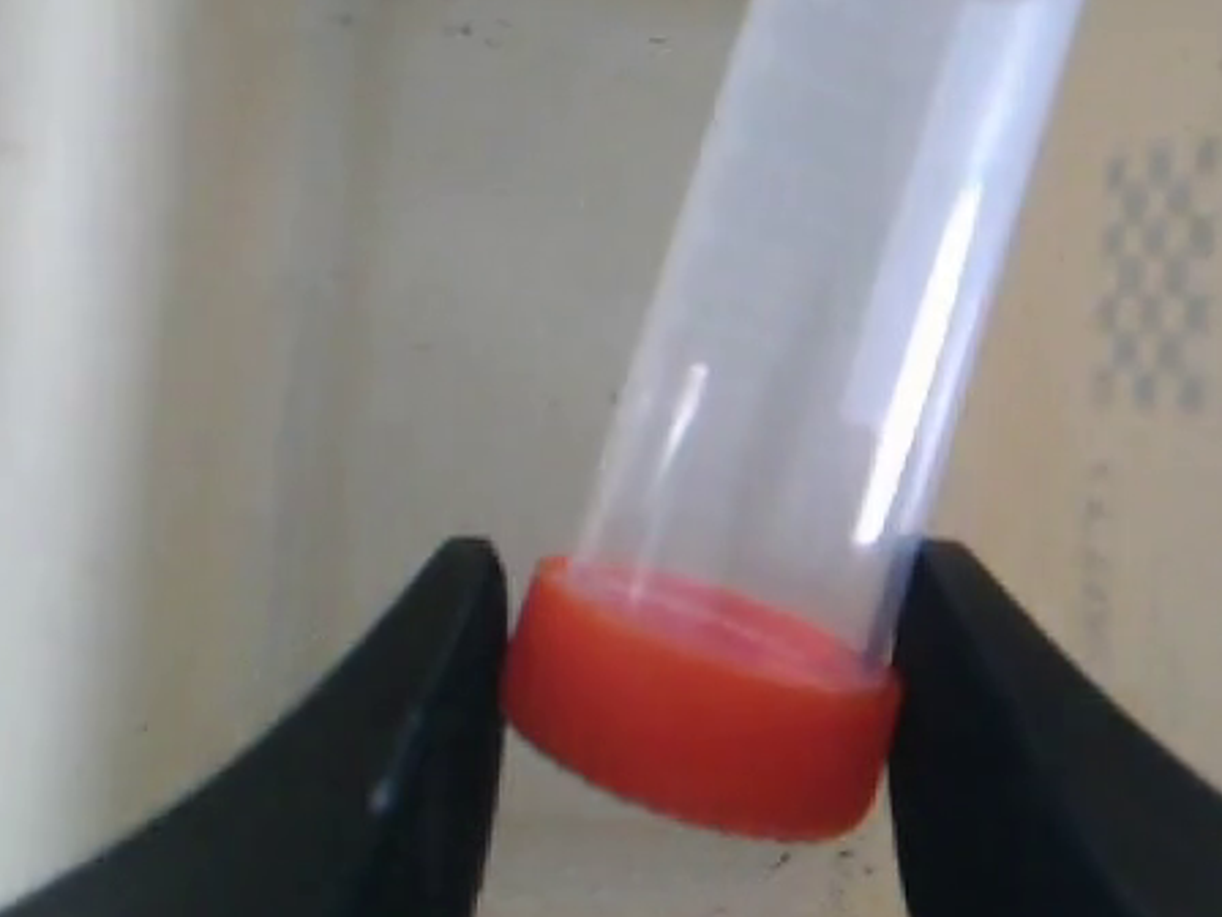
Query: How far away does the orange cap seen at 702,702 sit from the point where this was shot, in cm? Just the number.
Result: 9.5
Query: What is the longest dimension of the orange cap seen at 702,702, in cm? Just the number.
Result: 3.0
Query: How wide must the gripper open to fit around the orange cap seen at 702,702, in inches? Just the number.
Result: 0.7
